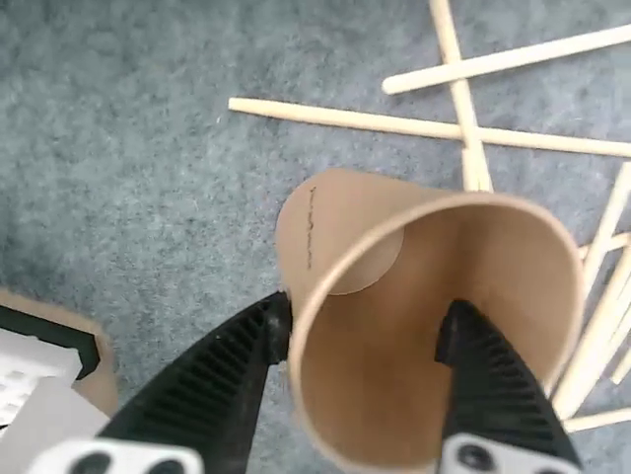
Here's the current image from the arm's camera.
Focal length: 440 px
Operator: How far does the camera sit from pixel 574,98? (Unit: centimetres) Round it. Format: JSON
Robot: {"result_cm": 18}
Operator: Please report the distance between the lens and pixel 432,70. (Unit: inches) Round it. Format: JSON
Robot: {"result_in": 6}
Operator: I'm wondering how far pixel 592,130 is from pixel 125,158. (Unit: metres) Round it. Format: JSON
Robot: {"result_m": 0.18}
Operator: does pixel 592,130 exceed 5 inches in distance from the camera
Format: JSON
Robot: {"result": true}
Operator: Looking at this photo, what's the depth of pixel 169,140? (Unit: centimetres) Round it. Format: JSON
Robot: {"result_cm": 16}
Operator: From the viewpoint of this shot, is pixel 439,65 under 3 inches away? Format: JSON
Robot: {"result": false}
